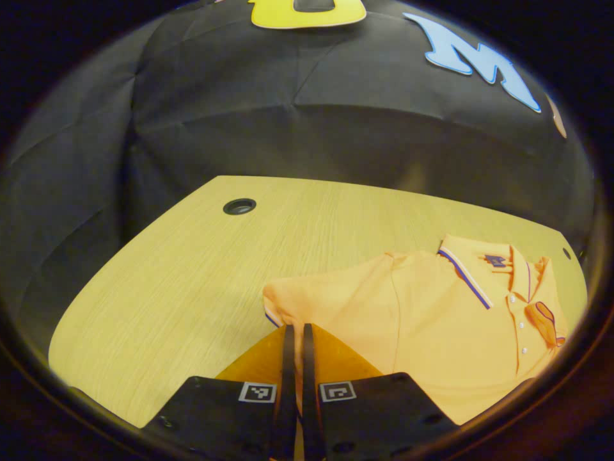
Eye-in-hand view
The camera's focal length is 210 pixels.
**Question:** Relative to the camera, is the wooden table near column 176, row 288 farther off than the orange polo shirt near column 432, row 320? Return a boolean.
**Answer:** true

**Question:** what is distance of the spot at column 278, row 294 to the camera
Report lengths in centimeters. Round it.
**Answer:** Close to 16 centimeters.

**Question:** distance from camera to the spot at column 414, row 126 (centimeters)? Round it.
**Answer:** 33 centimeters, roughly.

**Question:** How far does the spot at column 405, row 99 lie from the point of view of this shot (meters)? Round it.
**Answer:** About 0.30 meters.

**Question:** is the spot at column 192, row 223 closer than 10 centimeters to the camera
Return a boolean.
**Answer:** false

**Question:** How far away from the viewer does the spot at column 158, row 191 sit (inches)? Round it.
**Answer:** It's about 24 inches away.

